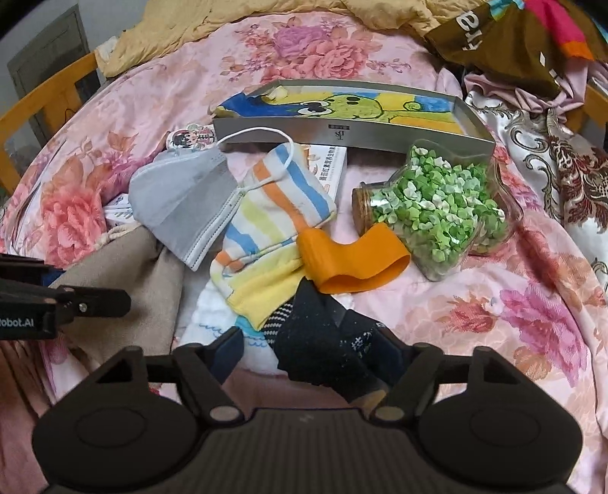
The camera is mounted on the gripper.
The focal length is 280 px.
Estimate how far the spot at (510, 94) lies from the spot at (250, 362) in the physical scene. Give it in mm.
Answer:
577
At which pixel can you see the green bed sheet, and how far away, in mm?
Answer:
Not in the image.
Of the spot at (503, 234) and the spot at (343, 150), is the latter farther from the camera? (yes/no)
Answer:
Yes.
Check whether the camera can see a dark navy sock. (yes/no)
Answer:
Yes.
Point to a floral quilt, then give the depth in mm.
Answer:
(513, 323), 201 millimeters
